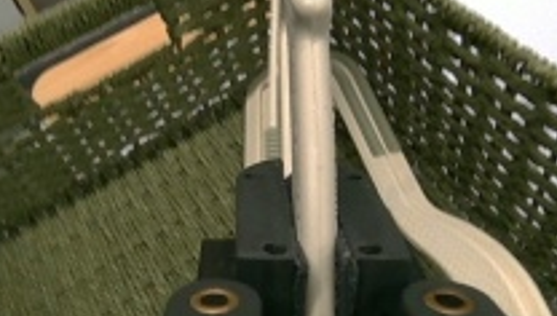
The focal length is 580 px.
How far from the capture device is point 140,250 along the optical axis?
1.043 feet

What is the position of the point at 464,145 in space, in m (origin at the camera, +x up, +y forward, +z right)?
(0.005, 0.278, 0.086)

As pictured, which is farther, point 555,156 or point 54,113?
point 54,113

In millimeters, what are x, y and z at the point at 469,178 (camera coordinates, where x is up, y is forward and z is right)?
(-10, 289, 92)

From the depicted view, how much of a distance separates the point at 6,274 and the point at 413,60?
247 millimetres

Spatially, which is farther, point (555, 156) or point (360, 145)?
point (360, 145)

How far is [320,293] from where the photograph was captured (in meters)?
0.084

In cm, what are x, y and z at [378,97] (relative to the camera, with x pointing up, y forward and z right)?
(3.3, 32.5, 5.4)

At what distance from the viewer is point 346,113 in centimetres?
30.6

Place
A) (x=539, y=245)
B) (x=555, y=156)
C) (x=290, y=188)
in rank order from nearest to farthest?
(x=290, y=188)
(x=555, y=156)
(x=539, y=245)

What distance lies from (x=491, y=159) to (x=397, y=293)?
0.201 m

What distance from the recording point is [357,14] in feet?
0.993

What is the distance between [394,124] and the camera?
325 mm

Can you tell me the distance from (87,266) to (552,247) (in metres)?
0.233

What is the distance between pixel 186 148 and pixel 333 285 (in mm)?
281

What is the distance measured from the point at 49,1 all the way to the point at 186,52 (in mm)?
1376

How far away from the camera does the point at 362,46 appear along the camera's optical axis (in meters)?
0.316

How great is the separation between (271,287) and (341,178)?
3.4 cm

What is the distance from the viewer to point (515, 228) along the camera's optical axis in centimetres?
27.6

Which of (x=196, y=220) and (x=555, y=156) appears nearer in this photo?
(x=555, y=156)

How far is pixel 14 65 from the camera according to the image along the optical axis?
27.4cm

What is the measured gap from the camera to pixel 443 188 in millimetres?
314

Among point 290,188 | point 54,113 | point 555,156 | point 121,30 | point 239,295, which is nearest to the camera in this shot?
point 239,295
